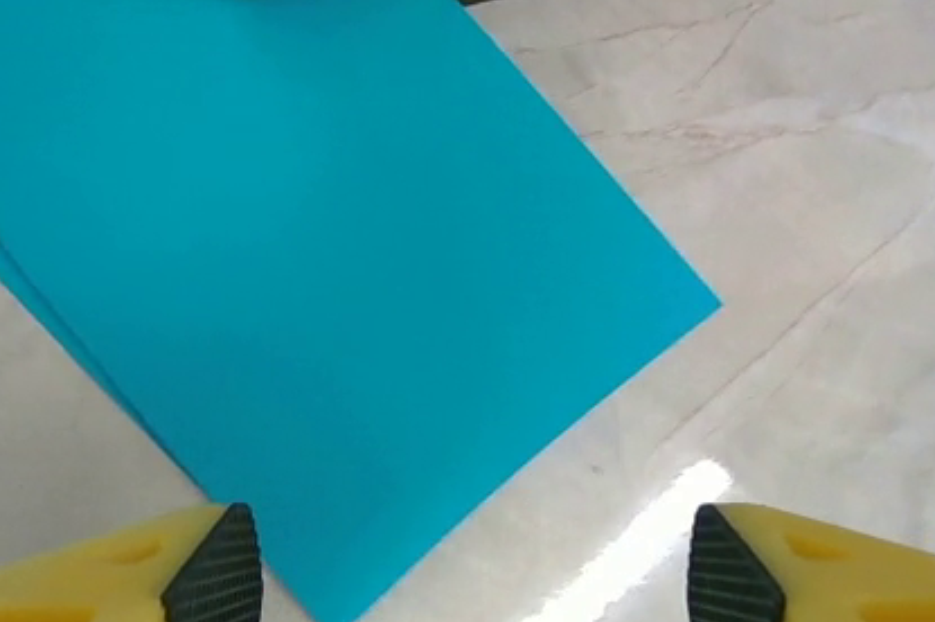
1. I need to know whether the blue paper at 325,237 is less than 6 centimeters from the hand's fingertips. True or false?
False
